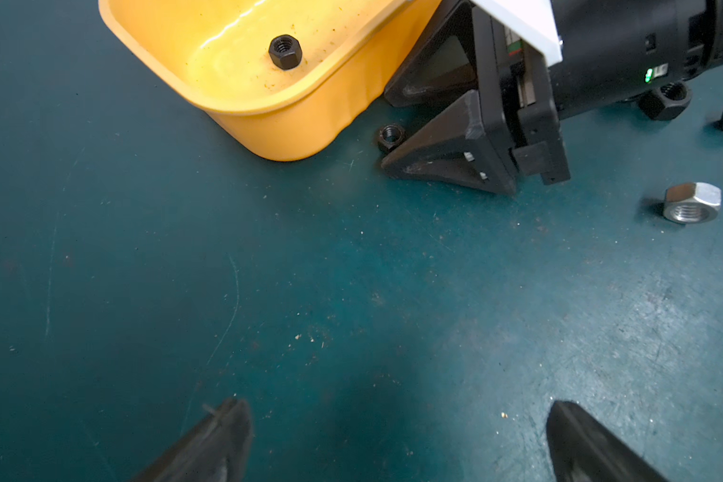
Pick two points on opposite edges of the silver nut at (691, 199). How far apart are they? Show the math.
Physical span ≈ 2.4 cm
Edge pixels: (691, 182), (691, 223)
Span in the image = 223 - 182 = 41 px
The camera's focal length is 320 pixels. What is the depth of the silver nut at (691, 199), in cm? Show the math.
Depth = focal length · physical span / span in the image = 320 · 2.4 / 41 = 18.7 cm
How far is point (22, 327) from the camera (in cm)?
18.5
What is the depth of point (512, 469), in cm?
15.3
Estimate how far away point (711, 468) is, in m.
0.150
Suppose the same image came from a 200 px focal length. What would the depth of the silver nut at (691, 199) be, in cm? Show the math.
Depth = focal length · physical span / span in the image = 200 · 2.4 / 41 = 11.7 cm
